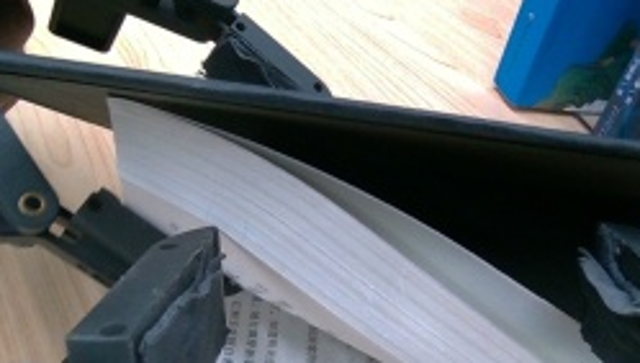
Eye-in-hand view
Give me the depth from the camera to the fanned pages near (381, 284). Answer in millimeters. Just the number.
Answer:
122
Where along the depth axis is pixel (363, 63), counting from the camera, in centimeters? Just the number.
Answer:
34.0
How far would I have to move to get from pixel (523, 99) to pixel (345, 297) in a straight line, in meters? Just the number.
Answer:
0.231
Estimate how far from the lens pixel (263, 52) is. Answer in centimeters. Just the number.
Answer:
16.3
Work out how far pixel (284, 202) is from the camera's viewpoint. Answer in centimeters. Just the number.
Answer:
12.0
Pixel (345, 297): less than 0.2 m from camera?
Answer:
yep
